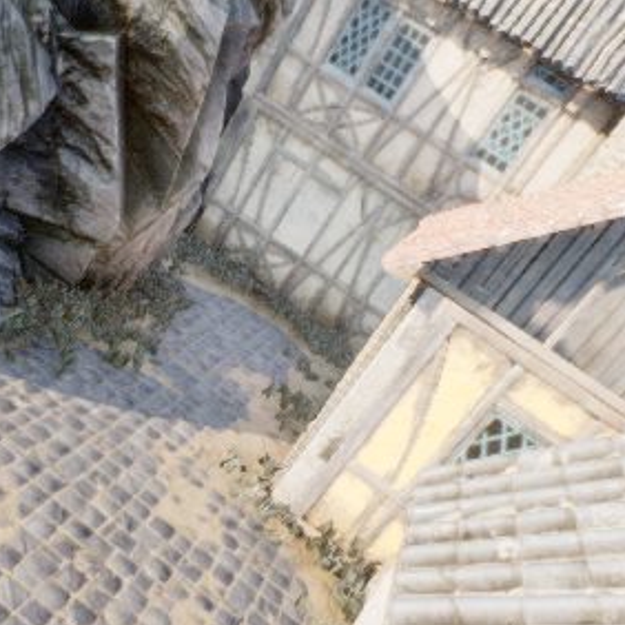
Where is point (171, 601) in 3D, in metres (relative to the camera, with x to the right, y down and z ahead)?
(-1.21, 2.47, 5.71)

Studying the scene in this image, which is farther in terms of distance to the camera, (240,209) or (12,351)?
(240,209)

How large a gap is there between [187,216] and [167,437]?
14.3ft

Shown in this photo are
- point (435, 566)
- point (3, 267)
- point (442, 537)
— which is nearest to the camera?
point (435, 566)

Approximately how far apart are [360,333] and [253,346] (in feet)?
9.60

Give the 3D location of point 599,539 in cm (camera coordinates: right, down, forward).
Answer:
(89, 74, 236)

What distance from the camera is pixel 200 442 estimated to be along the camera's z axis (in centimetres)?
815

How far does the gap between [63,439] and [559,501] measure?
17.2 feet

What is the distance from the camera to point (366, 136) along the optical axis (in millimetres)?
13214

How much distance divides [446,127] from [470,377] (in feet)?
22.7

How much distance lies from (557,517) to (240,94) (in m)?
12.6

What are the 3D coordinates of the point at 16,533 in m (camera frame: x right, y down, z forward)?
(-2.41, 1.79, 5.31)

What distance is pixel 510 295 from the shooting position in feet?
22.8

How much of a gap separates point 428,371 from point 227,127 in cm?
810

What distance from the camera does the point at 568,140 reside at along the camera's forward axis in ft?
41.4

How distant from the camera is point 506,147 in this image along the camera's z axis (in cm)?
1281

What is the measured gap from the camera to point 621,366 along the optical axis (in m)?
6.86

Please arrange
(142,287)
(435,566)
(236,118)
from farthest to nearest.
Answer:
(236,118), (142,287), (435,566)

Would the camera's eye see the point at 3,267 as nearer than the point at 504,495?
No

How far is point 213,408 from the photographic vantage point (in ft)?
29.7

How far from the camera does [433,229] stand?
934cm

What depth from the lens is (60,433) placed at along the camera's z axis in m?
6.74

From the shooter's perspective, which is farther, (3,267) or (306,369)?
(306,369)
